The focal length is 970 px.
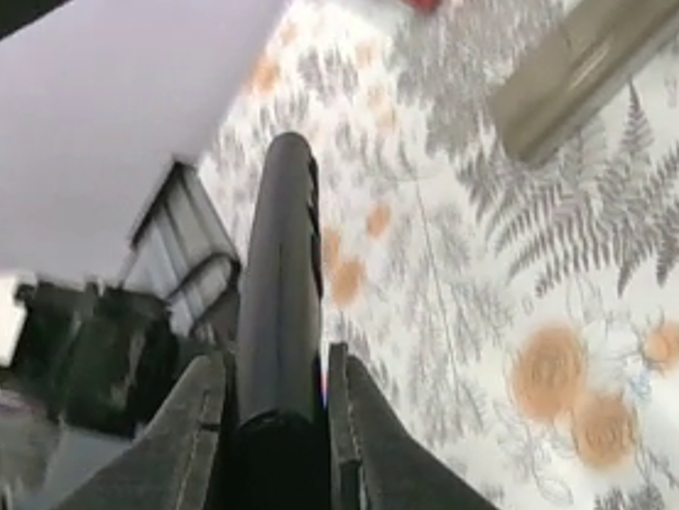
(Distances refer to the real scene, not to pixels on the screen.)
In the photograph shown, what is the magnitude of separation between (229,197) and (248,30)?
6.25 inches

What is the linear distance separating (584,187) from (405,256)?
0.121 meters

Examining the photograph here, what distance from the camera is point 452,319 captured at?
462 millimetres

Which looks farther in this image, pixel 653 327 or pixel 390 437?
pixel 653 327

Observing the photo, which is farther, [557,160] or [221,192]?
[221,192]

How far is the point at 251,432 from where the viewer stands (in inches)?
4.52

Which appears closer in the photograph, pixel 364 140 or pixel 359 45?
pixel 364 140

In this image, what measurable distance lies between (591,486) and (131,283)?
1.840 feet

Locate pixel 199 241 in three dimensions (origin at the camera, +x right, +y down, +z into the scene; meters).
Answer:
(-0.110, -0.011, 0.755)

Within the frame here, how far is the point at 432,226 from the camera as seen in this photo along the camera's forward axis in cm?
50.2

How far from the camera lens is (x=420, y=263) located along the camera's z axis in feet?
1.644

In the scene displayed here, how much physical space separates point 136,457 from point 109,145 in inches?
29.14

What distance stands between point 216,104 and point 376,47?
0.239 m

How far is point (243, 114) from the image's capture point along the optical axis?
773 mm

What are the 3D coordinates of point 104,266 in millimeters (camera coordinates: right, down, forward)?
(-212, 10, 858)

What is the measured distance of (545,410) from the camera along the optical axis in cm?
39.3

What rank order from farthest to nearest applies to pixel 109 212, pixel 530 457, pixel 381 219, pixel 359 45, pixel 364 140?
1. pixel 109 212
2. pixel 359 45
3. pixel 364 140
4. pixel 381 219
5. pixel 530 457

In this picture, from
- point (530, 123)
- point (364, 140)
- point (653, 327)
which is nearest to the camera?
point (653, 327)

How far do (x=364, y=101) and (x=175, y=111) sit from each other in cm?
25.7

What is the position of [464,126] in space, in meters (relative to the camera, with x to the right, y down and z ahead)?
(0.065, -0.068, 0.510)

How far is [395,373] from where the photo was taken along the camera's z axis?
48.4 cm

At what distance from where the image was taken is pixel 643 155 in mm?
399

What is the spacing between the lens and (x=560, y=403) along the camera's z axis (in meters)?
0.389
